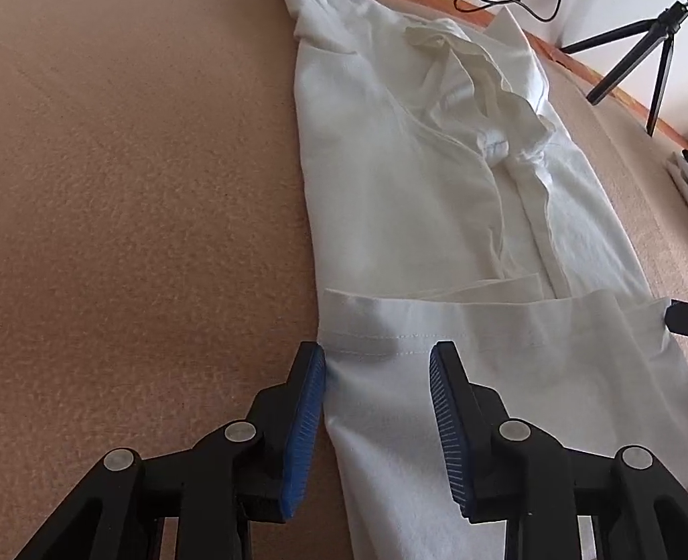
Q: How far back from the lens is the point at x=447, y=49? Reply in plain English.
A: The camera depth at the point at x=447, y=49 is 22.6 cm.
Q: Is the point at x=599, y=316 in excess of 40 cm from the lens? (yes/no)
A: No
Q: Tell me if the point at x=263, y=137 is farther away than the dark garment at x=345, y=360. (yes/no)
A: I can't answer that: there isn't a dark garment in the photo.
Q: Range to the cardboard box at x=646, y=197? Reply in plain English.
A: I don't see any cardboard box in this image.
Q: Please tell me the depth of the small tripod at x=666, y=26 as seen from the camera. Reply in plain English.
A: Judging by eye, the small tripod at x=666, y=26 is 31.9 cm from the camera.
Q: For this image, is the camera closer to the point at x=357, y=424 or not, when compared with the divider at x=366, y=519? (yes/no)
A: I don't see the divider anywhere in the frame.
